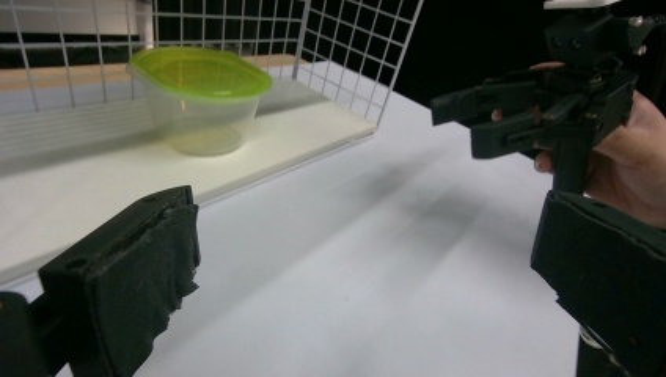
pixel 2,241 camera depth:
7.1 in
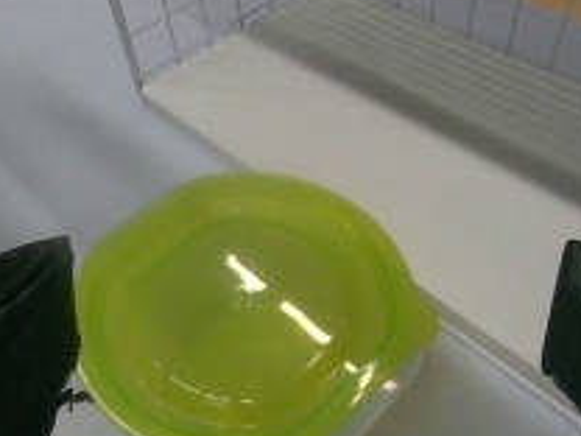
pixel 562,423 camera depth:
8.6 in
